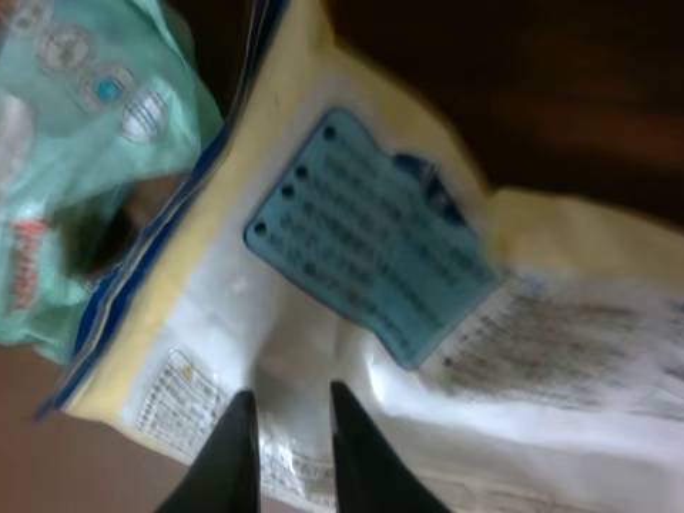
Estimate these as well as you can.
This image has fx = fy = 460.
Input: What is the projected distance from the fingertips to the packet at (517, 318) along the approach direction?
Output: 1.4 inches
Input: What is the projected distance from the fingertips to the round logo at (64, 47) along the approach direction?
Output: 1.9 inches
Input: What is the projected distance from the fingertips to the snack bag at (97, 113) along the approach direction?
Output: 1.6 inches
